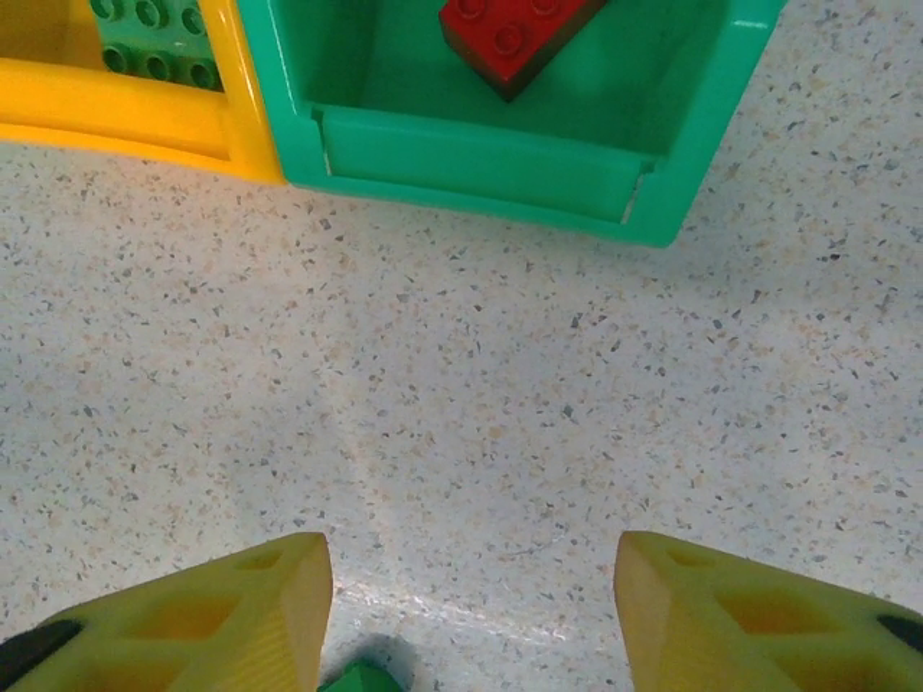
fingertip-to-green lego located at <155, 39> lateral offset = left 0.10 m
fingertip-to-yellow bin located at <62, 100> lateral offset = left 0.13 m
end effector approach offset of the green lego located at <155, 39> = 0.14 m
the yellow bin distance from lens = 0.18 m
